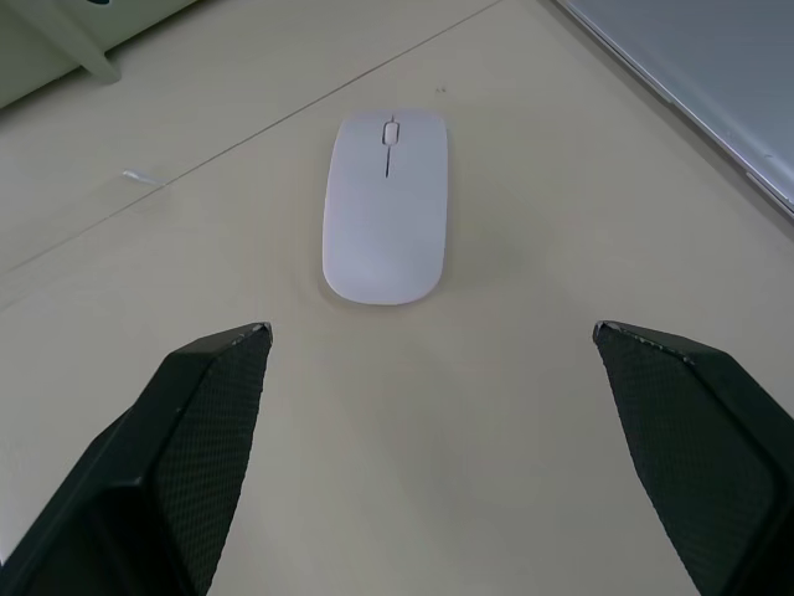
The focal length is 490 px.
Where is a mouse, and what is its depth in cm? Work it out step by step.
Position in the image: (386, 205)
Opposite edges: (325, 207), (447, 207)
Size in pixels = 447 - 325 = 122 px
Physical size ≈ 6.4 cm
Distance = focal length * physical size / size in pixels = 490 * 6.4 / 122 = 25.7 cm
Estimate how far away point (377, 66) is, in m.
0.311
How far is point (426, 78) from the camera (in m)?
0.298
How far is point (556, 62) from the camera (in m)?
0.287
